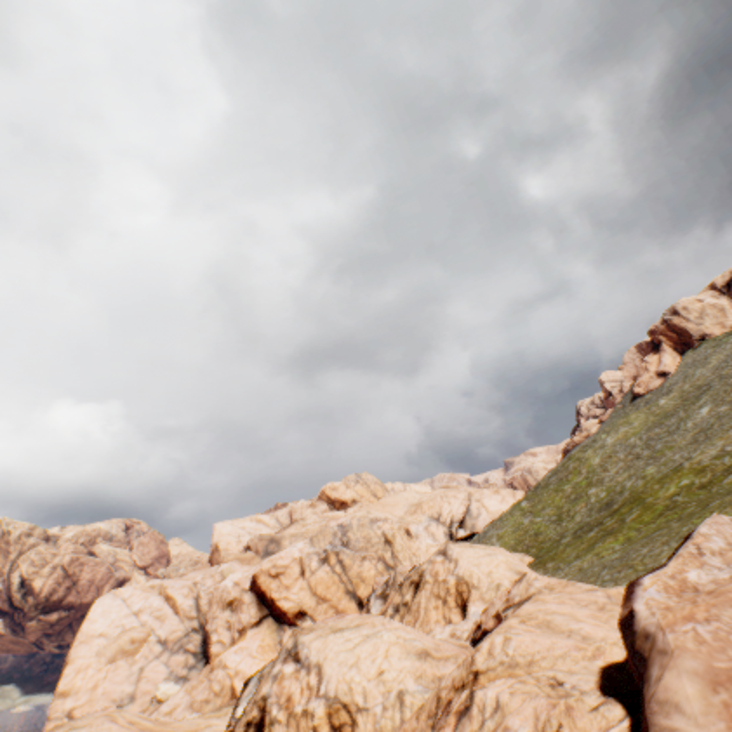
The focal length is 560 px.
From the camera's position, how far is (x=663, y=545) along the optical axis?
3004 cm

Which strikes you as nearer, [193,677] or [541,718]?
[541,718]

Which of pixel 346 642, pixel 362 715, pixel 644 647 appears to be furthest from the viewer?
pixel 346 642

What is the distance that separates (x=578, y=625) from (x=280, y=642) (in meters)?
62.0

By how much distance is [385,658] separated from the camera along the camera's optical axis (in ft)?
73.3

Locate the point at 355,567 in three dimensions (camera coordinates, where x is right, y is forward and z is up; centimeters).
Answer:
(-91, 7576, -2661)

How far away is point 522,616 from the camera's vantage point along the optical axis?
19.4 metres

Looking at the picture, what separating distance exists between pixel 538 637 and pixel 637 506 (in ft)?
122

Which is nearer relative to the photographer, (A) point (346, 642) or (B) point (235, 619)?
(A) point (346, 642)

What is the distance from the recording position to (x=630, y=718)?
36.6ft

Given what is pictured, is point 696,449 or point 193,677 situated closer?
point 696,449

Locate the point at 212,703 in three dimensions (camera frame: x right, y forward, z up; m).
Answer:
(-16.36, 65.30, -37.00)

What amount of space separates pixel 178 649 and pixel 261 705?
64881mm

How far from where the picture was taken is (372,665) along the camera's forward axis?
22.1m

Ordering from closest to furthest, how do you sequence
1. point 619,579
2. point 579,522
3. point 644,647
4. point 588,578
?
point 644,647 < point 619,579 < point 588,578 < point 579,522

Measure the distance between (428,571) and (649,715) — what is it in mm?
29991

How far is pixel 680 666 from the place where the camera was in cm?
903

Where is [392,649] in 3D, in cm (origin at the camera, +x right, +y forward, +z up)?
(118, 2284, -1125)

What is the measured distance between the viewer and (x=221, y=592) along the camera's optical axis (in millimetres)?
79004

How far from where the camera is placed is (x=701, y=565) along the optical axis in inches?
585

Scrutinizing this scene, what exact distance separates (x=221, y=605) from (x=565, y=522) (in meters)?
46.3

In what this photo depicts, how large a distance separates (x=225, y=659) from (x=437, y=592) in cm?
4519

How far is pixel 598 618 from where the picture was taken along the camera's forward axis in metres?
19.9
